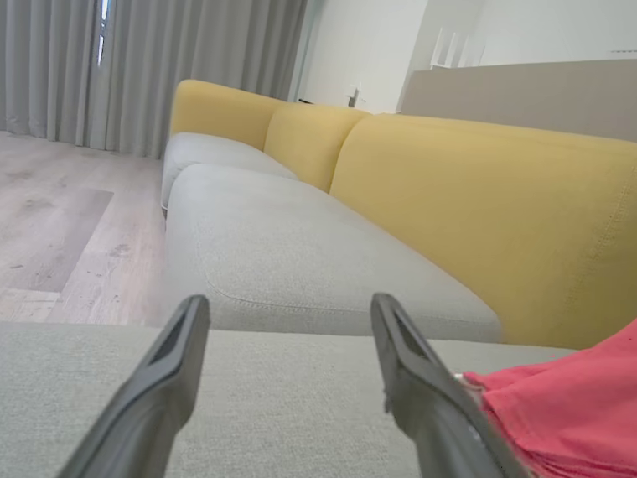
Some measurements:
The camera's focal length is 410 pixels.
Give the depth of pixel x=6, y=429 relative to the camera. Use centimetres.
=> Around 20.0 centimetres.
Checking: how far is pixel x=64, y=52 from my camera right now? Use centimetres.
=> Close to 297.6 centimetres.
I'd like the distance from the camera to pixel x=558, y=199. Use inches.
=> The camera is 29.6 inches from pixel x=558, y=199.
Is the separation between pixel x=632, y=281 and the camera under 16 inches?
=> No
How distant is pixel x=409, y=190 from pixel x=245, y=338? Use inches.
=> Somewhere around 34.7 inches.
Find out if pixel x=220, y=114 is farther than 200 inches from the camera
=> No
